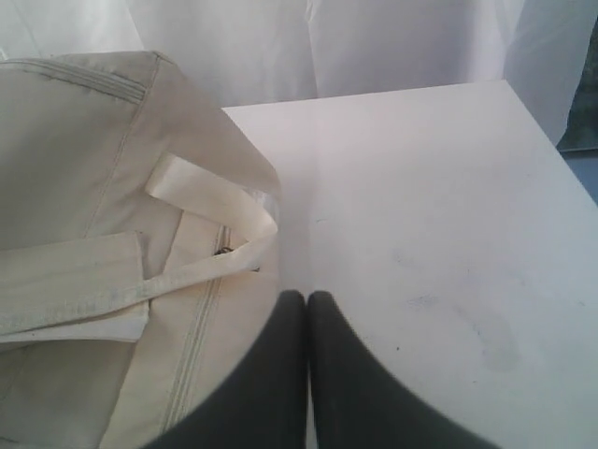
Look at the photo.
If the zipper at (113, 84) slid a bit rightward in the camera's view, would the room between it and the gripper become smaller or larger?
smaller
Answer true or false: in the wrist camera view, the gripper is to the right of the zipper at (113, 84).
true
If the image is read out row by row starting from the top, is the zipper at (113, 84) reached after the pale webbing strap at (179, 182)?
no
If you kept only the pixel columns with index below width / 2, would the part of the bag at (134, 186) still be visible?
yes
